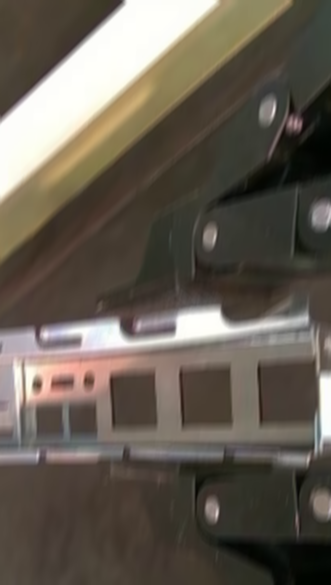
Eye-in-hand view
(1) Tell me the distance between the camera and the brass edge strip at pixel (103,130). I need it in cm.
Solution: about 40.3 cm
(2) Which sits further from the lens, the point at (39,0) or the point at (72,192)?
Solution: the point at (39,0)
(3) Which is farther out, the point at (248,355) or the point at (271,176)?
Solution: the point at (248,355)
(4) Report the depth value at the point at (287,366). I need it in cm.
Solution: about 15.2 cm
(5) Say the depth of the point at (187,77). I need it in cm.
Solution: about 39.3 cm
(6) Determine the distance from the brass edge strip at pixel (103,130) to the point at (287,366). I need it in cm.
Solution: about 27.8 cm
